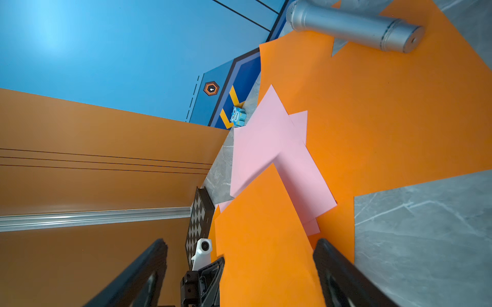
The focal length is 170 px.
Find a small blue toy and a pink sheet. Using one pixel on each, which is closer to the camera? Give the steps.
Small blue toy: pixel (238, 116), depth ≈ 54.2 cm
Pink sheet: pixel (269, 141), depth ≈ 42.5 cm
Comparison: 42.5 < 54.2
Closer: pink sheet
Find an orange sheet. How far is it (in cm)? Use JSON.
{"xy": [400, 115], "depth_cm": 20.8}
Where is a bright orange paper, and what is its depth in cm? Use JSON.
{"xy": [270, 274], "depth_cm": 25.2}
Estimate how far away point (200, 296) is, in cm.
33.9
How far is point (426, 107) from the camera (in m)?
0.189
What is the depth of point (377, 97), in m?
0.231
